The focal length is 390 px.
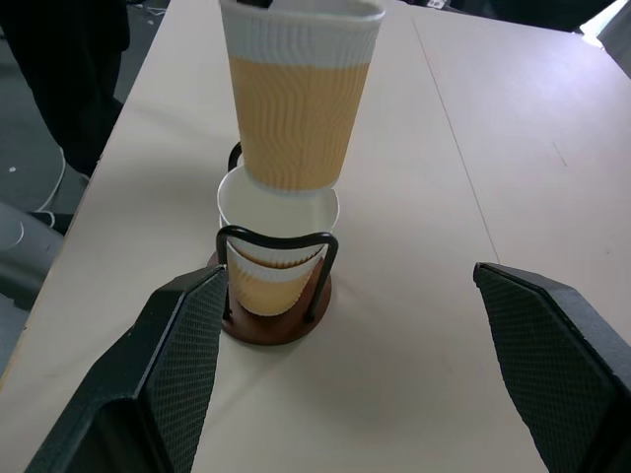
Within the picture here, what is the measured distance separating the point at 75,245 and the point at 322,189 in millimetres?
238

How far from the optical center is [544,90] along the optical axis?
614 mm

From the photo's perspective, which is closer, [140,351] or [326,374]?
[140,351]

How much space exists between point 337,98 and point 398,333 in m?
0.220

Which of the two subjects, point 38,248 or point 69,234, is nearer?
point 69,234

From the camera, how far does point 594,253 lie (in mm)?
417

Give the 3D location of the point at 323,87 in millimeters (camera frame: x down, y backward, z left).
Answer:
(-57, -147, -5)

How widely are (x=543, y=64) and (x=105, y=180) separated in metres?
0.718

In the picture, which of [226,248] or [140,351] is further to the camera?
[226,248]

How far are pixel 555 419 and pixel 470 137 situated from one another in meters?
0.484

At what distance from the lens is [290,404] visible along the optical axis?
272mm

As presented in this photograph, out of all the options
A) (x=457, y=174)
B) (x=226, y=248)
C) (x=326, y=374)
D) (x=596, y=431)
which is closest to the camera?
(x=596, y=431)

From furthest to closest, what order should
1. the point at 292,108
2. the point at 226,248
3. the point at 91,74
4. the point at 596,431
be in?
the point at 91,74 > the point at 226,248 > the point at 292,108 > the point at 596,431

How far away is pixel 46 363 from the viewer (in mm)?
267

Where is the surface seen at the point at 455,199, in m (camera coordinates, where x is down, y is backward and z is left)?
(-0.042, -0.425, -0.158)

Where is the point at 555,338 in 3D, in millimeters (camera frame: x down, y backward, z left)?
(19, -70, -45)

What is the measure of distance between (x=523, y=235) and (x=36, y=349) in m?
0.453

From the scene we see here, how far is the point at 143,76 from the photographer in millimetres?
461

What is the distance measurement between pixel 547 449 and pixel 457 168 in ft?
1.381

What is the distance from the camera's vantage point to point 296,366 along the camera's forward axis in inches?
11.28

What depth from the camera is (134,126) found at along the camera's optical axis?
0.407 m

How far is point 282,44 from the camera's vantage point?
133 millimetres

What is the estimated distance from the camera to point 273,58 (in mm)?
137
